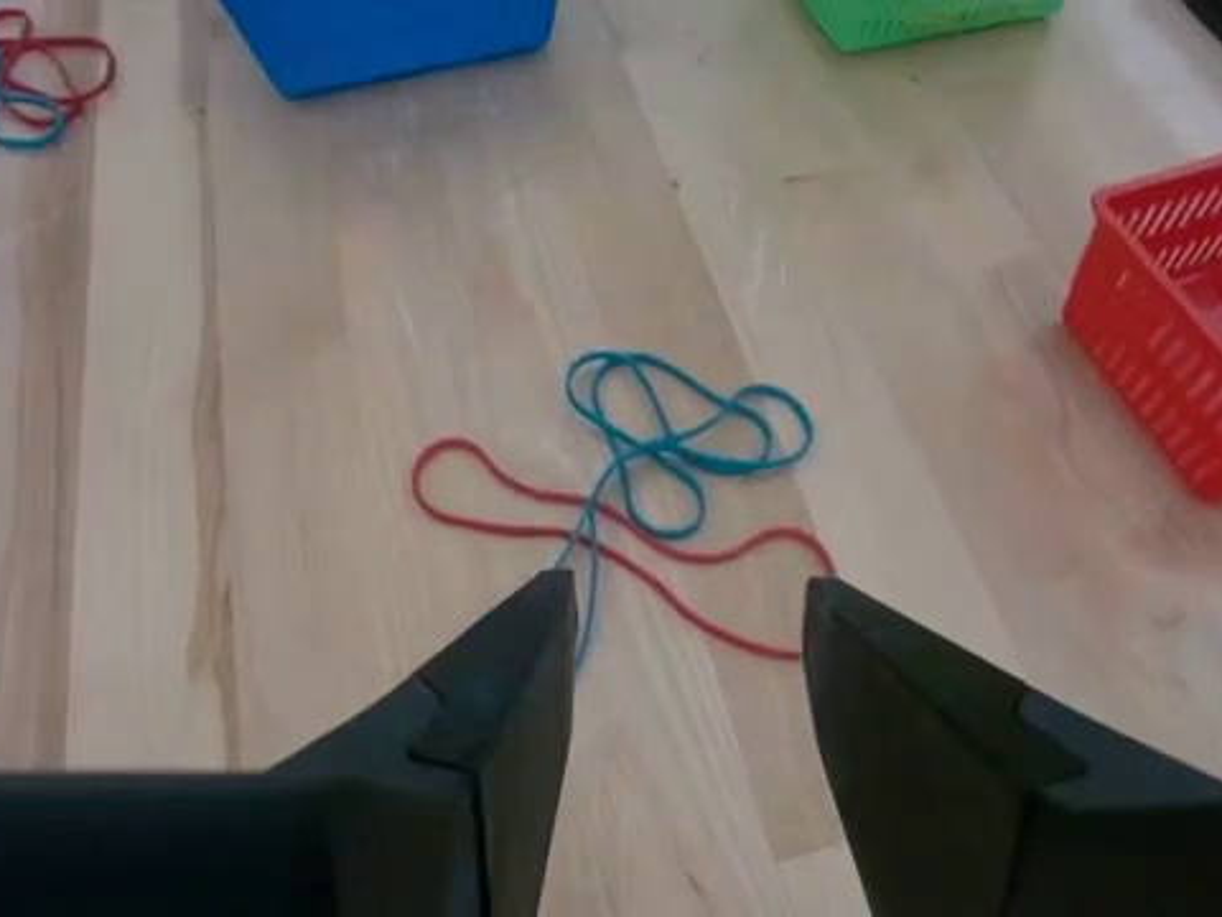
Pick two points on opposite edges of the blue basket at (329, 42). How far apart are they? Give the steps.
True size ≈ 12.2 cm
Opposite edges: (253, 49), (535, 49)
Size in the image = 535 - 253 = 282 px
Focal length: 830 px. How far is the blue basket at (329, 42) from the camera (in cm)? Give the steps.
Distance = focal length · true size / size in the image = 830 · 12.2 / 282 = 35.9 cm
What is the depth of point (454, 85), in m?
0.375
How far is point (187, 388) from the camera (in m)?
0.291
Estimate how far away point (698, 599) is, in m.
0.261
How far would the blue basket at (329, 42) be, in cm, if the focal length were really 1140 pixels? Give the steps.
Distance = focal length · true size / size in the image = 1140 · 12.2 / 282 = 49.3 cm
